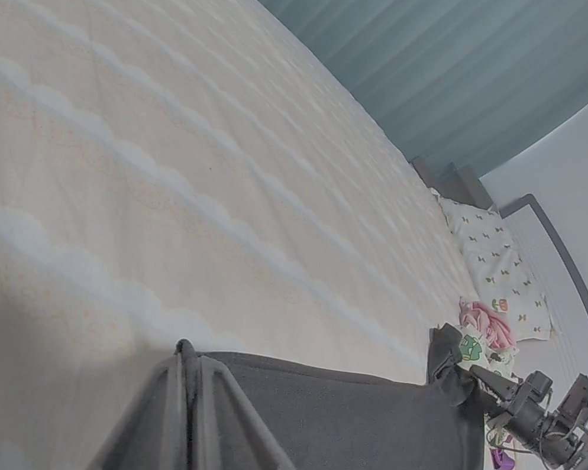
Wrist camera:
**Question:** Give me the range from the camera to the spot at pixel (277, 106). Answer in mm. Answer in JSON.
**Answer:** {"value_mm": 379}

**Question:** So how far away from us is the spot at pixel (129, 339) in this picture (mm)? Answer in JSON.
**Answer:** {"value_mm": 109}

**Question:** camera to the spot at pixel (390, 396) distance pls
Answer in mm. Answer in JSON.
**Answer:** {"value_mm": 259}

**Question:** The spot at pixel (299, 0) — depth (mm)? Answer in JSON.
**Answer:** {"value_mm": 1096}

